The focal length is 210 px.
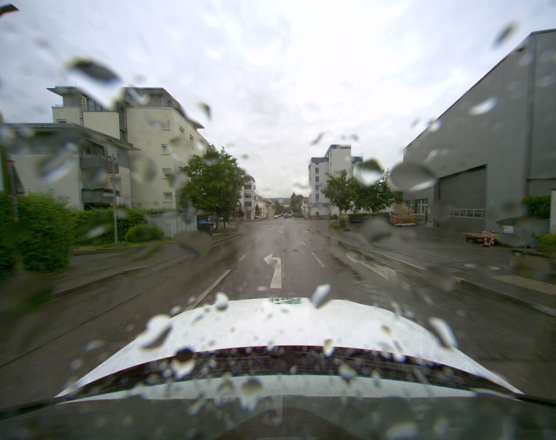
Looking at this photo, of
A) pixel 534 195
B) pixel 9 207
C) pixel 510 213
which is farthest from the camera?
pixel 510 213

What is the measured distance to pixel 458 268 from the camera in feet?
19.6

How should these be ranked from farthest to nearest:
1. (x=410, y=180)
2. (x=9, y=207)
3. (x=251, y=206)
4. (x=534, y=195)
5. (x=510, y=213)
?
1. (x=251, y=206)
2. (x=410, y=180)
3. (x=510, y=213)
4. (x=534, y=195)
5. (x=9, y=207)

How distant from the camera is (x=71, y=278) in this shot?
528 centimetres

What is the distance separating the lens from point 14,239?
4824mm

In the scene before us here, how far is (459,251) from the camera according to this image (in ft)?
27.9

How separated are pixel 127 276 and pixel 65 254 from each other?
1.89m

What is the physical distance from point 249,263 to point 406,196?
31.7m

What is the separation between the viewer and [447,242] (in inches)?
472

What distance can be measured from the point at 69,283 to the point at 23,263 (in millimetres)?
1268

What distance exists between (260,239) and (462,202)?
1738cm

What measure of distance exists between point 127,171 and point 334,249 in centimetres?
2325

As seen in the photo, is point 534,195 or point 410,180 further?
point 410,180

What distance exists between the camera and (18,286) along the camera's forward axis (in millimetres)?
4837

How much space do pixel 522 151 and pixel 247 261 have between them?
51.4 ft

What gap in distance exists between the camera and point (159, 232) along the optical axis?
1399 cm

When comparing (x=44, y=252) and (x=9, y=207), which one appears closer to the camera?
(x=9, y=207)

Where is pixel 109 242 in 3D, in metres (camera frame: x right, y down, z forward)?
(-11.76, 1.62, 14.17)

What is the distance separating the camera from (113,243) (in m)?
12.7

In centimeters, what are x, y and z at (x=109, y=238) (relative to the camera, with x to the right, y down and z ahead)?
(-1189, 134, 1435)

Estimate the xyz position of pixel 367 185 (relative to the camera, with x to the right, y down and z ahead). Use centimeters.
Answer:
(1726, -665, 4202)

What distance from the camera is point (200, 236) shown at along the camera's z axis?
18.7 meters

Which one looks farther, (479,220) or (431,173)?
(431,173)
